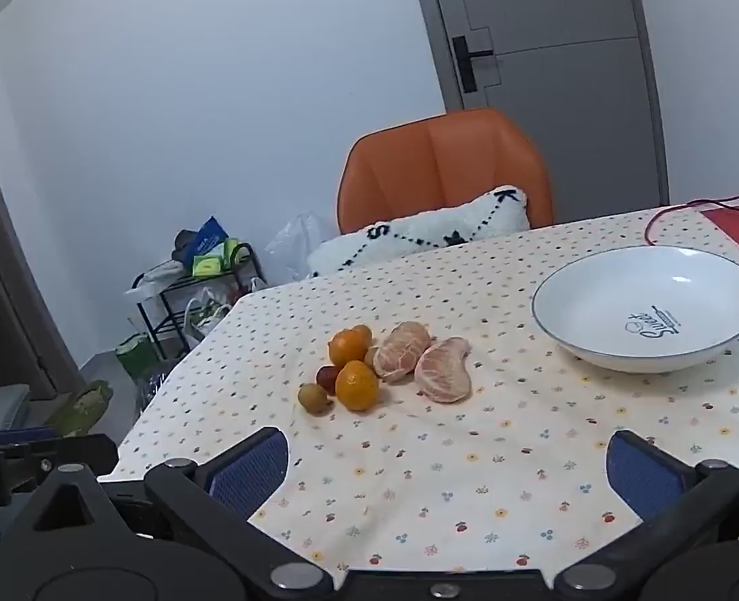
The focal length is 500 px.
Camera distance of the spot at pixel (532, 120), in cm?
184.2 centimeters or so.
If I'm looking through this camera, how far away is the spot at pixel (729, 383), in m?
The depth is 0.294 meters.
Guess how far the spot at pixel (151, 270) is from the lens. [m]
Looks like 2.304 meters.
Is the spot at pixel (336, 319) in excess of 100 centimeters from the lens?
no
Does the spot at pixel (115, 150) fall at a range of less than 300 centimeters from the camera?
yes
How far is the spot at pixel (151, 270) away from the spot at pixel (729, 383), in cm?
About 242.9 centimeters, straight-line.
